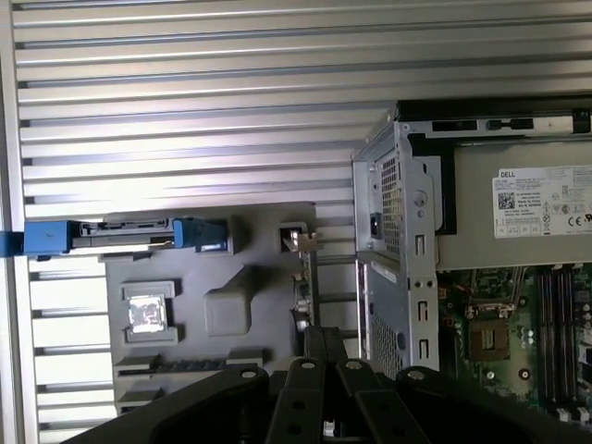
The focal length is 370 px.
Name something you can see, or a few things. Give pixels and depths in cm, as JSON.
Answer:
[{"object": "power supply", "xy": [518, 217], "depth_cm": 22.4}]

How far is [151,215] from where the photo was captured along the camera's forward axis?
37.6 centimetres

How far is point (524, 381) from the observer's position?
1.219ft

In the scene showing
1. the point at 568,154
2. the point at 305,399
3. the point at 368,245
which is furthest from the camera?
the point at 368,245

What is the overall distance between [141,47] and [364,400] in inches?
15.94

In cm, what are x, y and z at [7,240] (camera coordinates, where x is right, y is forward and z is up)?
(-17.3, 21.6, -0.8)

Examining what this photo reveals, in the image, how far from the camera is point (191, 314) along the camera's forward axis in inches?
14.69

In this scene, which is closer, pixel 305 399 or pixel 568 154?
pixel 305 399

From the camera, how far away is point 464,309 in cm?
36.6

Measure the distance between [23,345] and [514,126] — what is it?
48.4 centimetres

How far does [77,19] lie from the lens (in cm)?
37.4

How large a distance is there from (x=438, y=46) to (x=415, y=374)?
368 millimetres

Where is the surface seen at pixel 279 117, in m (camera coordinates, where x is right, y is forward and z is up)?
(-0.017, 0.376, 0.111)

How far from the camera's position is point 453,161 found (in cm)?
21.2

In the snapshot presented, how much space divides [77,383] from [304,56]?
0.416 m

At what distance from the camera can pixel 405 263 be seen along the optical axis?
0.210 m

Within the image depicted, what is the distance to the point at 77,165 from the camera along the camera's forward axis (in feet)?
1.238
